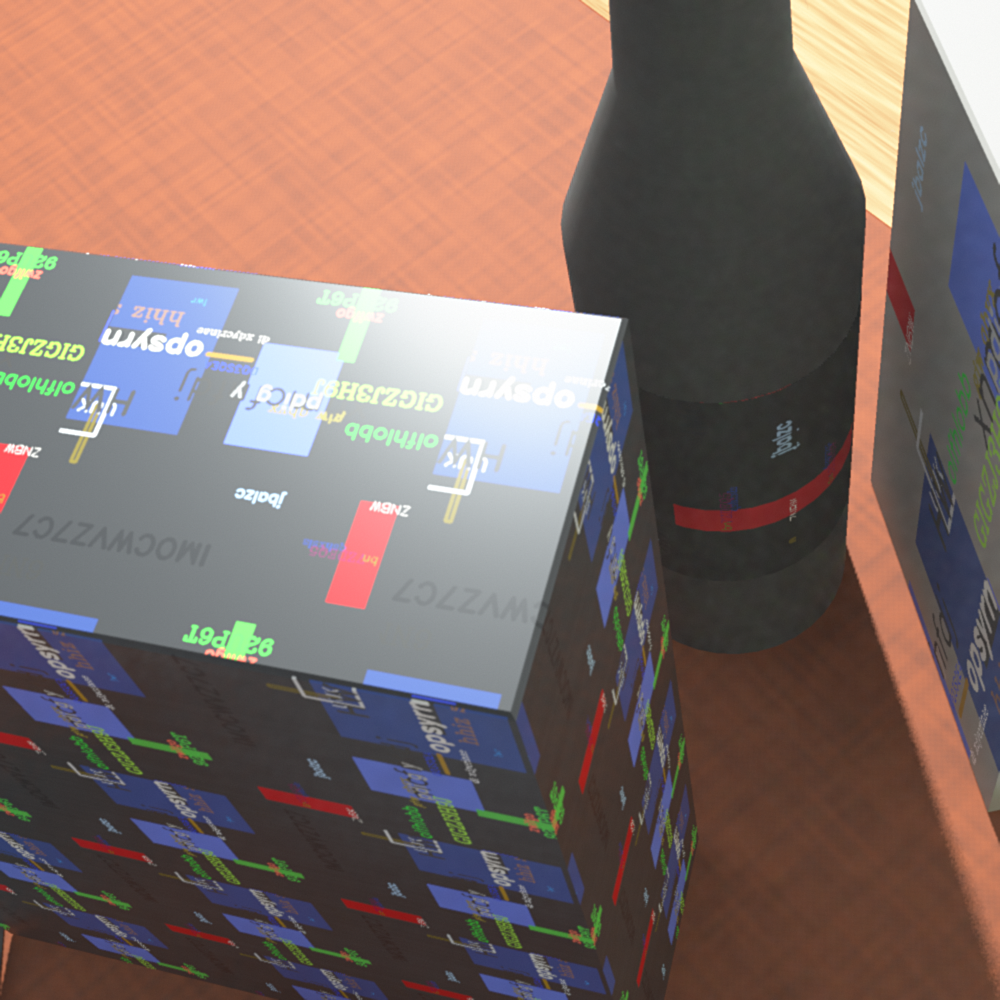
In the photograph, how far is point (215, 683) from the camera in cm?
21.0

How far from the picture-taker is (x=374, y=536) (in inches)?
8.25

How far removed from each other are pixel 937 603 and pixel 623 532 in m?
0.176

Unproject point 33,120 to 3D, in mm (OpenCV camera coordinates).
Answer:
(-163, -132, 568)

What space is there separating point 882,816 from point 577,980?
0.126 metres

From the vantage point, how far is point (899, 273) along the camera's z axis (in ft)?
1.169

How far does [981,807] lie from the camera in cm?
39.2

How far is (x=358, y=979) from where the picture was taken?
34.7 centimetres

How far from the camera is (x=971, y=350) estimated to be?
313 millimetres

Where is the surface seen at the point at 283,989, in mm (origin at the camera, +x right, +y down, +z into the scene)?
(-50, 114, 380)

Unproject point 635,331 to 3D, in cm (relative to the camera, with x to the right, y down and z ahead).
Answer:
(2.6, -3.2, 31.4)

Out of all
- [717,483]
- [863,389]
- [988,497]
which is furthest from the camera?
[863,389]

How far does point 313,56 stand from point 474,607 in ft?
1.322

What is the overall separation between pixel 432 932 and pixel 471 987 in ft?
0.120

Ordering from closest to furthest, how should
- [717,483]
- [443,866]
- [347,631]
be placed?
[347,631] < [443,866] < [717,483]

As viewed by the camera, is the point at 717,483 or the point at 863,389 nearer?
the point at 717,483

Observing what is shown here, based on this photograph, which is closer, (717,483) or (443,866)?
(443,866)

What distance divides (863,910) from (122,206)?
0.326 metres

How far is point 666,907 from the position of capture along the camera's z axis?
35.8 cm

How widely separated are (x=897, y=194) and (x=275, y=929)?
198 millimetres

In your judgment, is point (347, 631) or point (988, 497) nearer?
point (347, 631)

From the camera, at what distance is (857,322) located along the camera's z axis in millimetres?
335

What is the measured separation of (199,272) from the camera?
23.8cm
